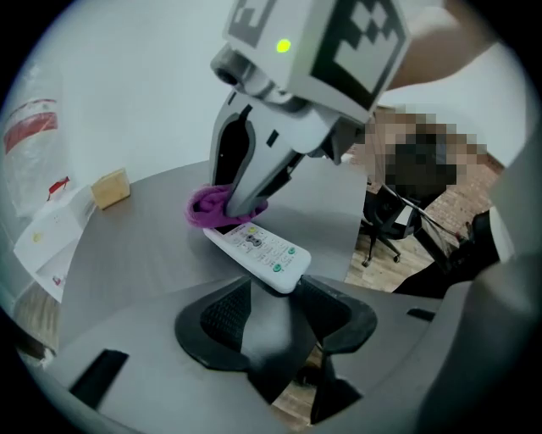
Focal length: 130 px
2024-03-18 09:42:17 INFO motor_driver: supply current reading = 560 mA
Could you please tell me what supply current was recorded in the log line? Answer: The recorded supply current was 560 mA.
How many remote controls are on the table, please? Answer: One remote control
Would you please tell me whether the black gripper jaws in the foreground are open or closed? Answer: Open
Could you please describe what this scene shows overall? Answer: A robotic or hand-held gripper is holding something purple over a white remote control on a grey table, while the black jaws of another gripper are in the foreground. A small wooden block sits near the table's edge, and a clear plastic item with a red band is at the left. An office chair stands on a wooden floor in the background, where one area has been pixelated.
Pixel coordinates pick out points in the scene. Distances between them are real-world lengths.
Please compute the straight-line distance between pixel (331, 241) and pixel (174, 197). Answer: 0.342 metres
